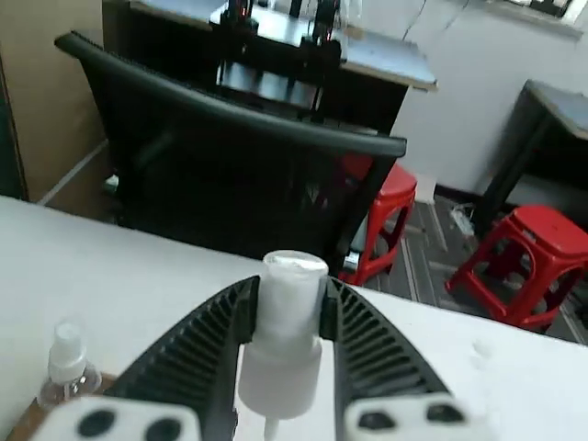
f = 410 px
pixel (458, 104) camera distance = 203.8 centimeters
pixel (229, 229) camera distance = 73.3 centimeters
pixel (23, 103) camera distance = 105.2 centimeters
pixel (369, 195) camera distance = 63.9 centimeters
